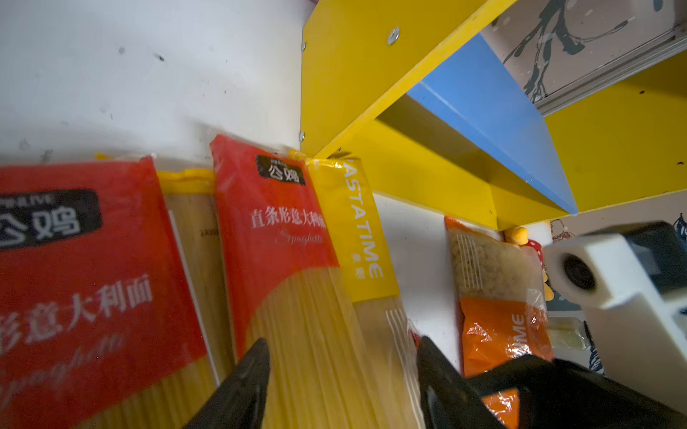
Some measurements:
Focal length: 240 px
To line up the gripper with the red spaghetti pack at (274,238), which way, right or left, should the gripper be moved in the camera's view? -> Left.
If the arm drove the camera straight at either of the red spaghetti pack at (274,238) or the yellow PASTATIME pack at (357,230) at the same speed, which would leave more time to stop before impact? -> The yellow PASTATIME pack.
